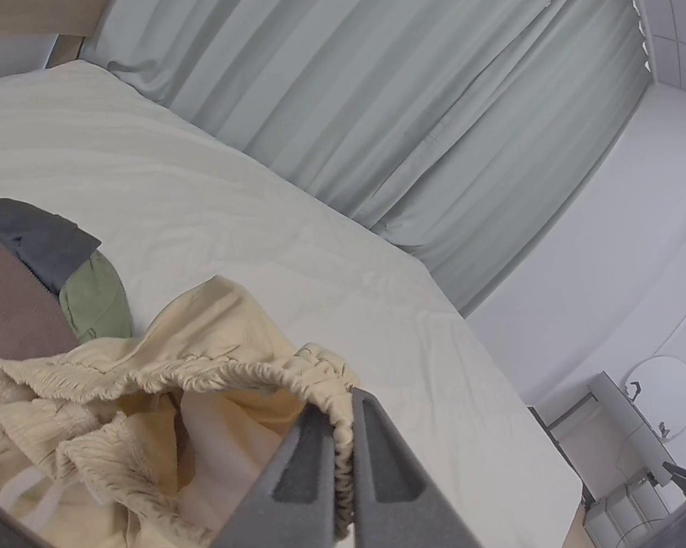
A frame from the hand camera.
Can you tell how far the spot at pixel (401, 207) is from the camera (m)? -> Around 1.49 meters.
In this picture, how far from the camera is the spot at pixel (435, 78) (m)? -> Around 1.06 meters.
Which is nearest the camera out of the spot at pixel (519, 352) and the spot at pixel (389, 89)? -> The spot at pixel (389, 89).
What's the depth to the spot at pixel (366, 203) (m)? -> Around 1.38 meters.
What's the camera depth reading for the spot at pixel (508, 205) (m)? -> Around 1.63 meters.
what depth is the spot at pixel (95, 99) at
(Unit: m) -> Around 0.51 meters.
